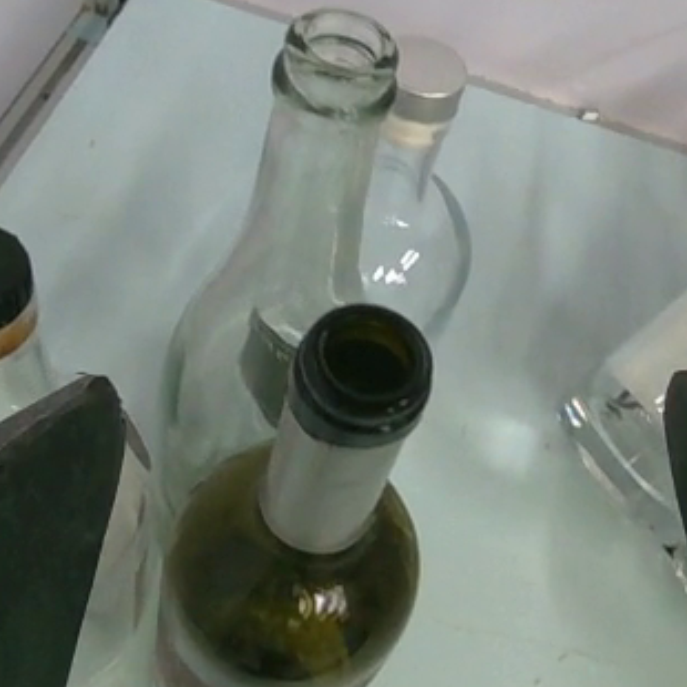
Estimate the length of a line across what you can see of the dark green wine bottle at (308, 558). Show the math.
True size ≈ 6.8 cm
Edges: (198, 489), (407, 620)
Apparent size = √((407 − 198)² + (620 − 489)²) = 247 px
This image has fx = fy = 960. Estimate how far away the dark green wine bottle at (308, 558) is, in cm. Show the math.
Distance = focal length × true size / apparent size = 960 × 6.8 / 247 = 26.4 cm
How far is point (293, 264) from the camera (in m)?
0.278
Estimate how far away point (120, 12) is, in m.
0.674
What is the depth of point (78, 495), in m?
0.128
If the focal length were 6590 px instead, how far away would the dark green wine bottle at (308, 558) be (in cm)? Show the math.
Distance = focal length × true size / apparent size = 6590 × 6.8 / 247 = 181.4 cm
